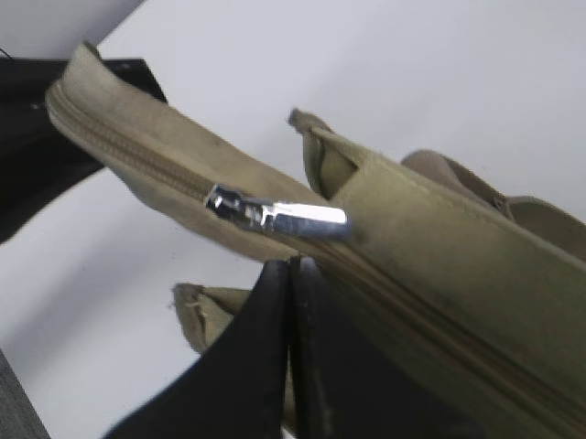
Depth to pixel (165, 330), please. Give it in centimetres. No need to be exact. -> Approx. 37 cm.
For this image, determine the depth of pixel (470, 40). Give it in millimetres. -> Approx. 381 mm.
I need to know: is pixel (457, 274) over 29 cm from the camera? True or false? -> False.
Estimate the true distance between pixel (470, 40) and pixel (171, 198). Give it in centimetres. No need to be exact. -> Approx. 34 cm.
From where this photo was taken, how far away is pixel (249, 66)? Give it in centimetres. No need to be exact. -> Approx. 45 cm.
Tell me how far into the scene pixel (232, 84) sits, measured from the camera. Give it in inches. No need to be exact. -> Approx. 18 in.
